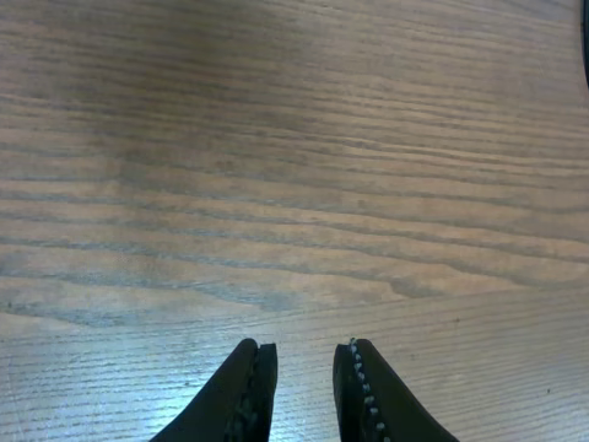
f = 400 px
Question: Distance from the surface at (204, 215) to the surface at (317, 182)?
A: 6.4cm
B: 12.8cm
Answer: A

Question: Depth check: which is nearer the camera, the surface at (317, 182) or the surface at (25, 145)?
A: the surface at (25, 145)
B: the surface at (317, 182)
Answer: A

Question: Identify the one closer to the camera: the surface at (450, 205) or the surface at (226, 228).
A: the surface at (450, 205)
B: the surface at (226, 228)
Answer: B

Question: So how far is the surface at (226, 228) from the surface at (237, 273)?
A: 3.9cm
B: 6.3cm
C: 2.4cm
Answer: C

Question: please estimate depth for the surface at (204, 215)
A: 9.7cm
B: 20.6cm
Answer: B

Question: Estimate the camera's range to the surface at (125, 339).
A: 40.4cm
B: 19.6cm
Answer: B

